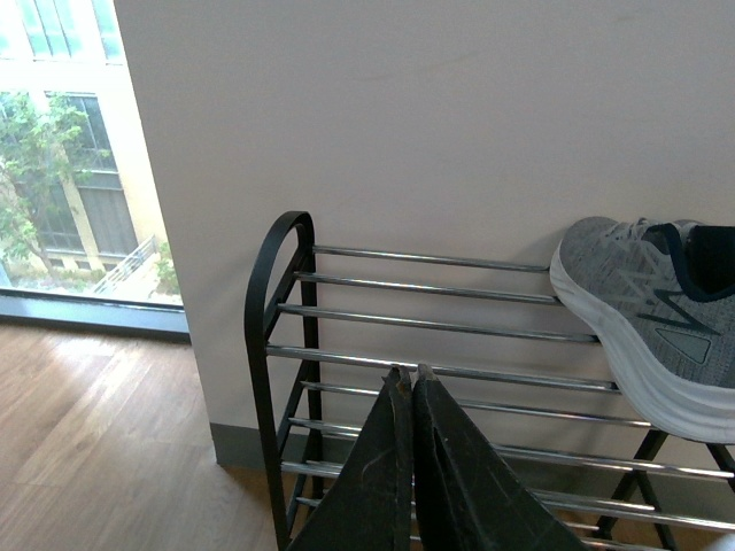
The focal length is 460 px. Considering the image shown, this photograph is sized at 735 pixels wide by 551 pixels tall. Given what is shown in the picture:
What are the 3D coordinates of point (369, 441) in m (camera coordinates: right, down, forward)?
(0.000, 0.026, 0.073)

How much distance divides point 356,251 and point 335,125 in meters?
0.126

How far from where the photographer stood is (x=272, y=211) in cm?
49.6

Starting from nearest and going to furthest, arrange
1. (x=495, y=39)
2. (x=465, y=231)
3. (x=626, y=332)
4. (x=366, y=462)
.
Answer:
(x=366, y=462)
(x=626, y=332)
(x=495, y=39)
(x=465, y=231)

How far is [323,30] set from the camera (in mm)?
393

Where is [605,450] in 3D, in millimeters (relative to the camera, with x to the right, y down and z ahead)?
(338, 240, 645)

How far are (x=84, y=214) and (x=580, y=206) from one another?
1.248 meters

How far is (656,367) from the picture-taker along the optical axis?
274mm

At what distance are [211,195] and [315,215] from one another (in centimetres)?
11.3

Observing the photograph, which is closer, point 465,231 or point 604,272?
point 604,272

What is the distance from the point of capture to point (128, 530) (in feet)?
2.377

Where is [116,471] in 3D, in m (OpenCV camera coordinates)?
(-0.454, 0.343, 0.822)

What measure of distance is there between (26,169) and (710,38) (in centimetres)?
140.5

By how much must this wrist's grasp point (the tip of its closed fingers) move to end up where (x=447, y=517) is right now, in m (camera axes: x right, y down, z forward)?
(0.003, 0.014, -0.033)

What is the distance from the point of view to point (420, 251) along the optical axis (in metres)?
0.503

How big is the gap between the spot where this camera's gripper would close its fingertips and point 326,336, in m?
0.488

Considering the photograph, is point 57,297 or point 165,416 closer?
point 165,416

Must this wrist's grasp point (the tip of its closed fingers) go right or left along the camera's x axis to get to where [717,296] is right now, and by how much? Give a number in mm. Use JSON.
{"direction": "right", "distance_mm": 181}

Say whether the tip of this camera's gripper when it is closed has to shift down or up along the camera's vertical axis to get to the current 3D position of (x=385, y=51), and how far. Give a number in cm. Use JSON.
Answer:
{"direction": "up", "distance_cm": 22.3}

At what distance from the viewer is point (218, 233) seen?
517 mm

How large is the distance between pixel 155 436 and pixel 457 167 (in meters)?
0.794

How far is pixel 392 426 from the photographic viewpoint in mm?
77

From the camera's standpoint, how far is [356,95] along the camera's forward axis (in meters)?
0.422

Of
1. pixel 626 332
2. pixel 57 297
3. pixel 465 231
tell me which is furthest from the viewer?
pixel 57 297

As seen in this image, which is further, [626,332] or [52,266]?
[52,266]

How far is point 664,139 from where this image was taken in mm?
416

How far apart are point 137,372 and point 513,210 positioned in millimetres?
952
